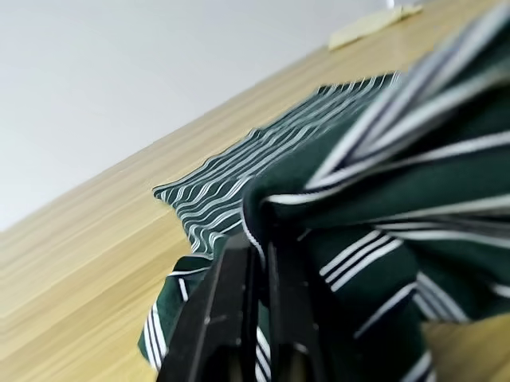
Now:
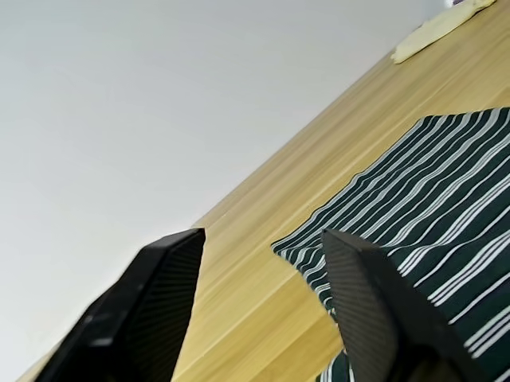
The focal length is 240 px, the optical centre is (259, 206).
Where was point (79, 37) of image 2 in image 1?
out of view
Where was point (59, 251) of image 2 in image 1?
out of view
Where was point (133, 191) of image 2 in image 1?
out of view
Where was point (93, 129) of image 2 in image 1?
out of view
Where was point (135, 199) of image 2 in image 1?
out of view
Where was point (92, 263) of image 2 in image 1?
out of view
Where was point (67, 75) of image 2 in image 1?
out of view
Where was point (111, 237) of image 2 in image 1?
out of view
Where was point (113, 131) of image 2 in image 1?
out of view
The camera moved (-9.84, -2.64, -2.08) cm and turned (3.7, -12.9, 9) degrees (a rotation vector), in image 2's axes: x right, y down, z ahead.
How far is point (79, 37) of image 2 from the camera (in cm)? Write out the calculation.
In image 1: out of view, so can't triangulate
Depth by eye ~ 50.2 cm
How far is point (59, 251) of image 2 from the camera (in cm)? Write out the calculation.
In image 1: out of view, so can't triangulate
Depth by eye ~ 60.2 cm
